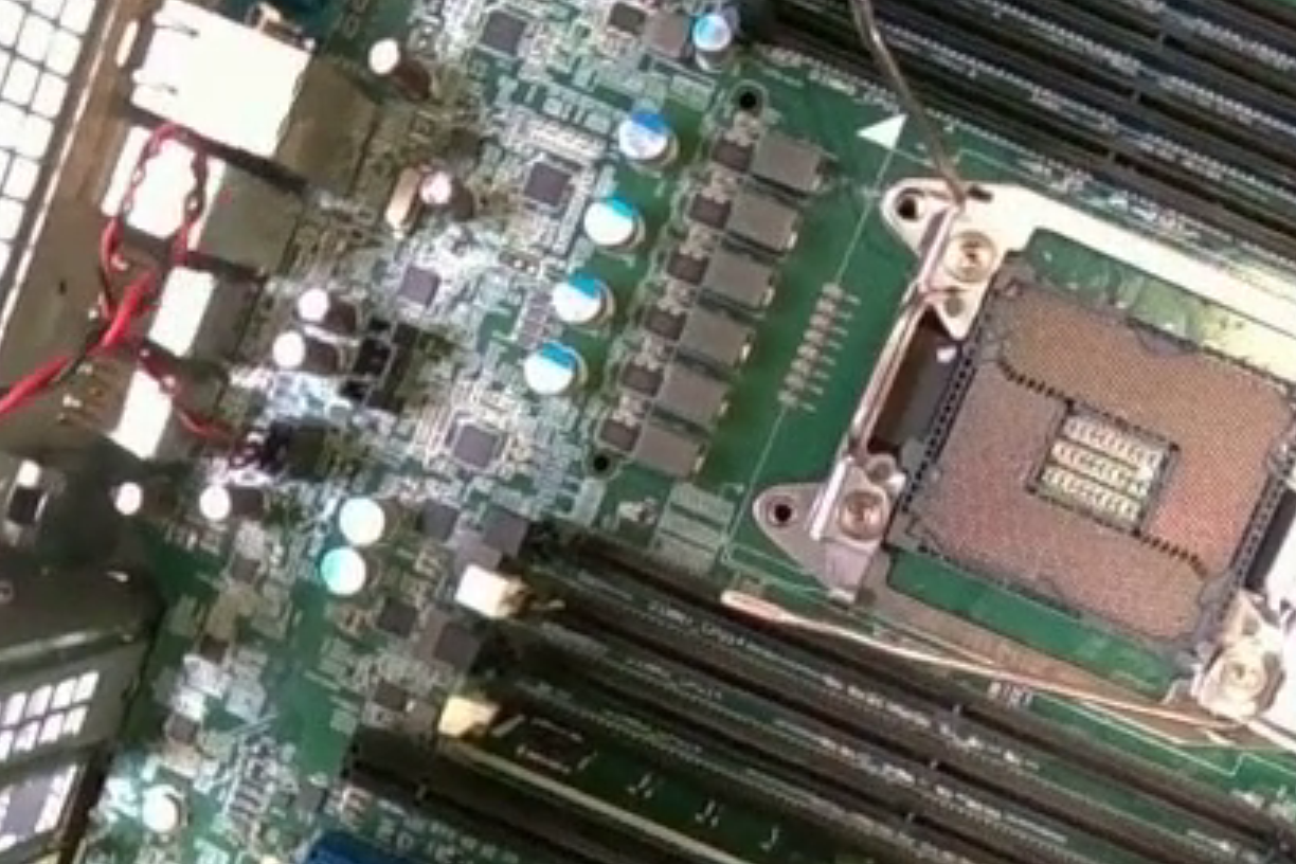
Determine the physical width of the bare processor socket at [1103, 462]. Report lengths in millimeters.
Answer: About 57 millimeters.
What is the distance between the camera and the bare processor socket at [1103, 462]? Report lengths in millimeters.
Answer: About 212 millimeters.
